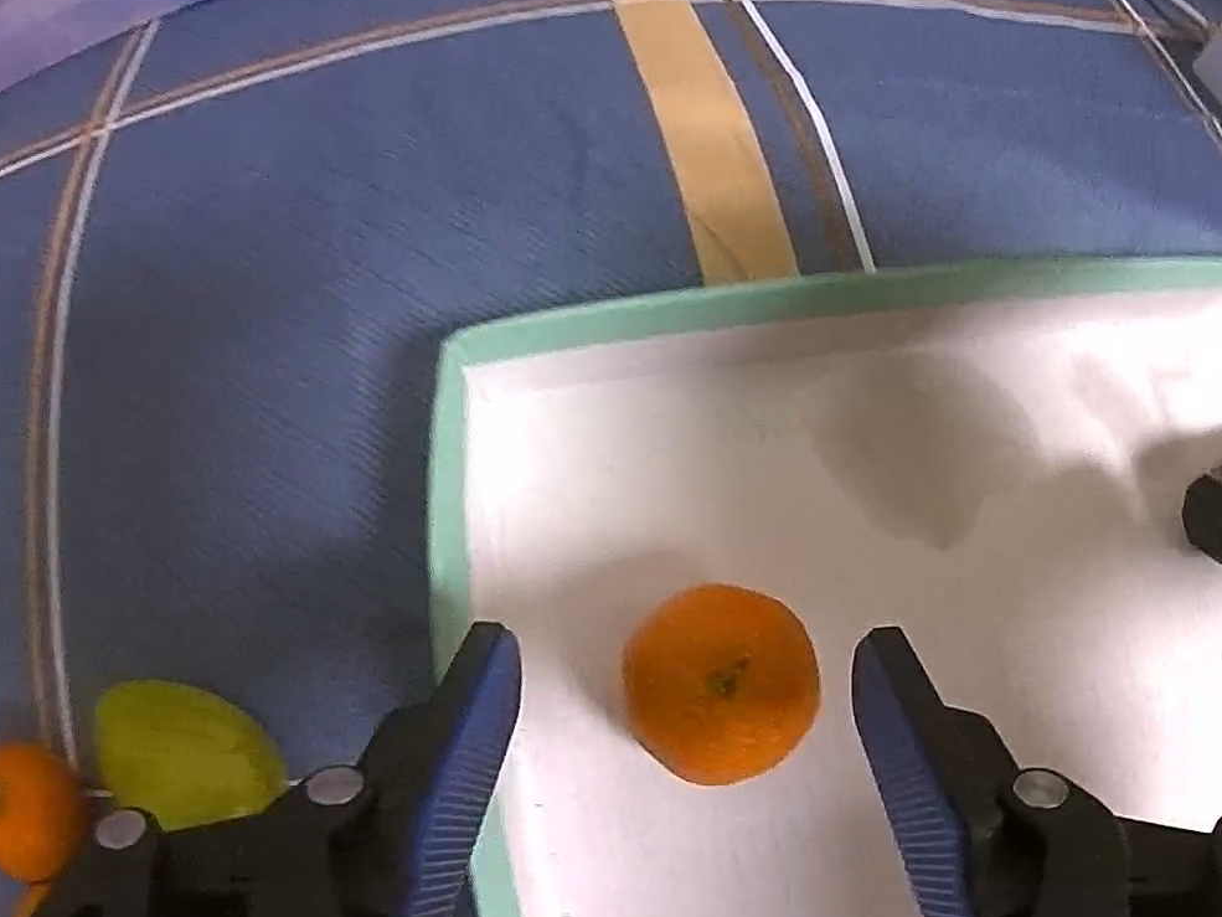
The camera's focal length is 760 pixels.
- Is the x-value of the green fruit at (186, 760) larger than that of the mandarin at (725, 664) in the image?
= no
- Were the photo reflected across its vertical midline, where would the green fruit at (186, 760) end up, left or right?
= right
